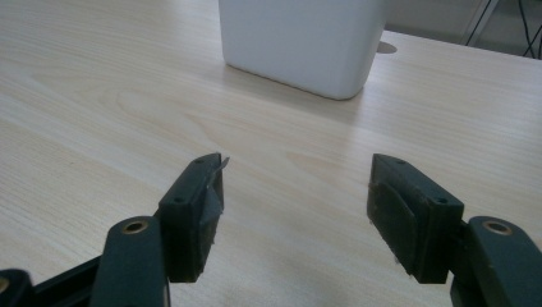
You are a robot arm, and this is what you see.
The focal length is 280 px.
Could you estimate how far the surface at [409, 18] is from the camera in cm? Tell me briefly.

Around 136.0 centimeters.

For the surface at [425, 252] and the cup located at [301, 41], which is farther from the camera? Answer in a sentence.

The cup located at [301, 41] is the more distant one.

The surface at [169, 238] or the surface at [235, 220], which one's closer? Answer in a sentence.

It's the surface at [169, 238].

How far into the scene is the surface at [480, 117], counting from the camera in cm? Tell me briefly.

Maybe 24.3 centimeters.

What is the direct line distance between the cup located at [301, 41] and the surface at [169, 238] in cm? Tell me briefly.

Somewhere around 20.2 centimeters.

